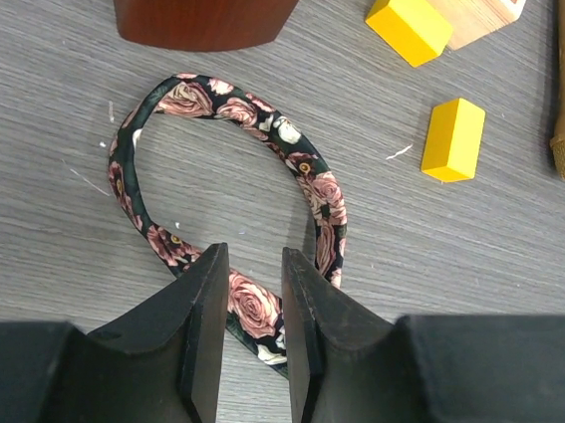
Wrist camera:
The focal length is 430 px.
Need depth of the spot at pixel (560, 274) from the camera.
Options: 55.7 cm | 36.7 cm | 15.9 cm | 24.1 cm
36.7 cm
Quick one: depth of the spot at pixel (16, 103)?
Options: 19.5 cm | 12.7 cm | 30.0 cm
19.5 cm
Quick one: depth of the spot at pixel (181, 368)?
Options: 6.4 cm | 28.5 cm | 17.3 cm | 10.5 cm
6.4 cm
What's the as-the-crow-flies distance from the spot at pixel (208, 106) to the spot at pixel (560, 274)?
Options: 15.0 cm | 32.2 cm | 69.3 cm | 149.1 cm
32.2 cm
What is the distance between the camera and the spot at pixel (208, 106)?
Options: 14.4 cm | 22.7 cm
22.7 cm
